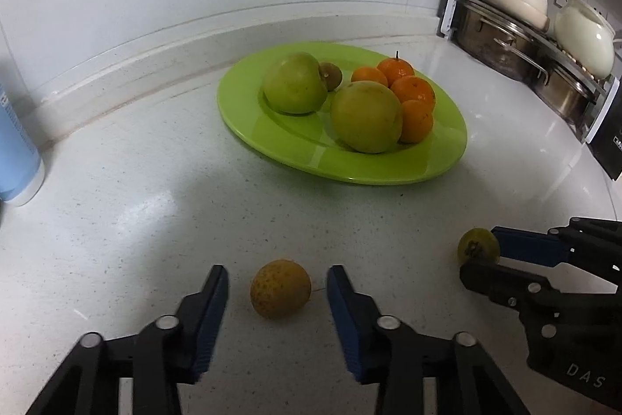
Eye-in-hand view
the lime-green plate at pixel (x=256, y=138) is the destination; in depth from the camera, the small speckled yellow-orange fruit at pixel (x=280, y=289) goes farther
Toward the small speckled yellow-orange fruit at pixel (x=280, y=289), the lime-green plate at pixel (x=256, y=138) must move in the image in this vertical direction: down.
